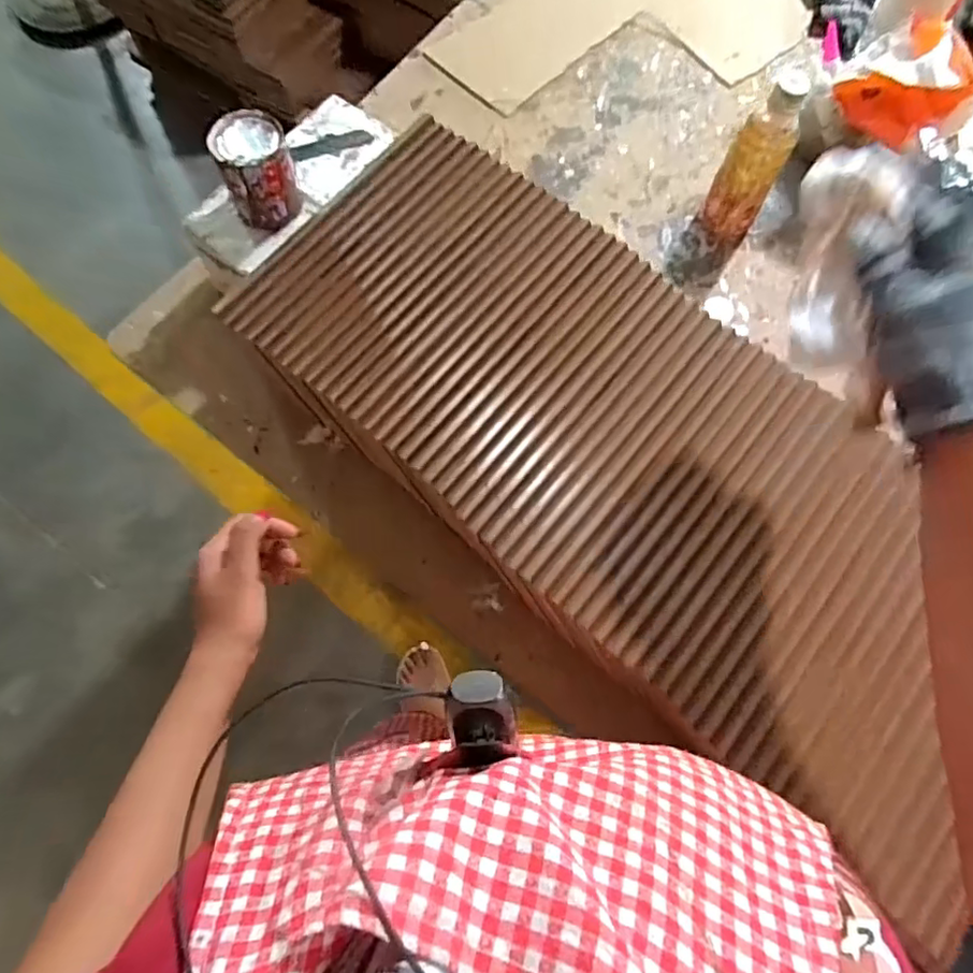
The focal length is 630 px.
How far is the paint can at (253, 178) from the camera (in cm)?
57.4
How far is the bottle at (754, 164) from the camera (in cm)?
63.9
